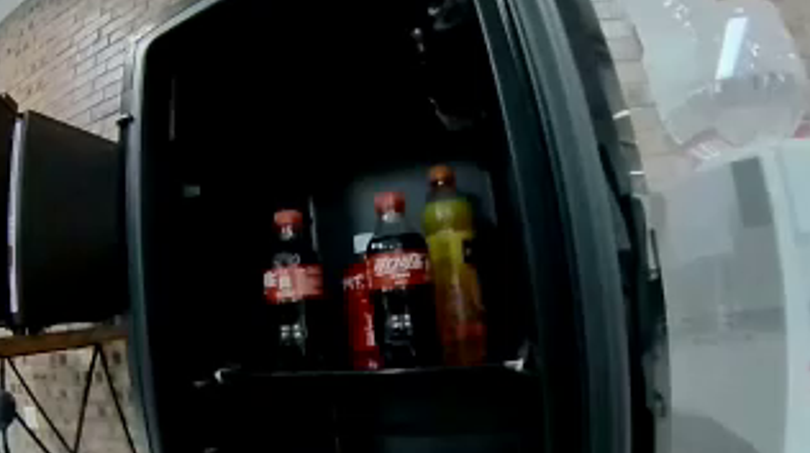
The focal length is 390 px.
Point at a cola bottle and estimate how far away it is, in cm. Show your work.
Pixel: (298, 272)
Opposite edges: (293, 211), (293, 369)
Size in the image = 369 - 211 = 158 px
Physical size ≈ 16.4 cm
Depth = focal length * physical size / size in the image = 390 * 16.4 / 158 = 40.5 cm
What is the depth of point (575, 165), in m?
0.133
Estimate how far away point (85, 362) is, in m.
1.133
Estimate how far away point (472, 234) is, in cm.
44.7
